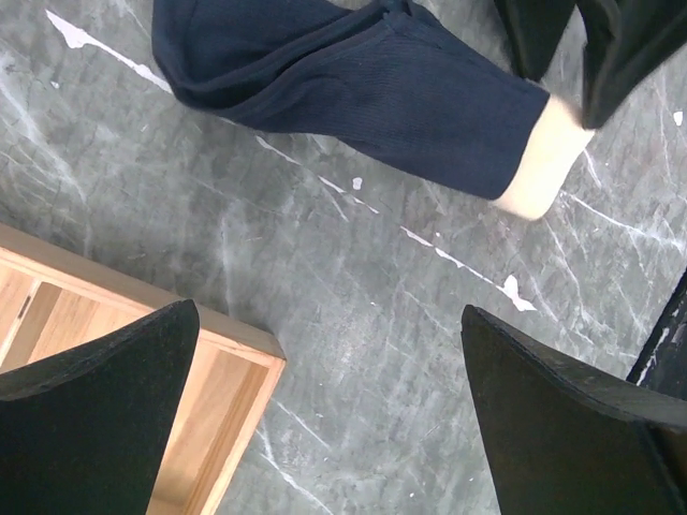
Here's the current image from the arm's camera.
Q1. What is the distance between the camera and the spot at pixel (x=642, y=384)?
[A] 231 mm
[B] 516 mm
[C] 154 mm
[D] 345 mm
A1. D

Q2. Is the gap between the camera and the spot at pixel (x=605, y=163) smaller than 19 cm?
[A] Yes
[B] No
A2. B

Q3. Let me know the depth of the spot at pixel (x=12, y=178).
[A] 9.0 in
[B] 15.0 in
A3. A

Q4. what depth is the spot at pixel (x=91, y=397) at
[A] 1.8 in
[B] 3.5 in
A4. B

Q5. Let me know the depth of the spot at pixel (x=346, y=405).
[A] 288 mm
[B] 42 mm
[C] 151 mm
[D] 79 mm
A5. A

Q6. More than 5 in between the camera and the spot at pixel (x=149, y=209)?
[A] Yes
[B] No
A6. A

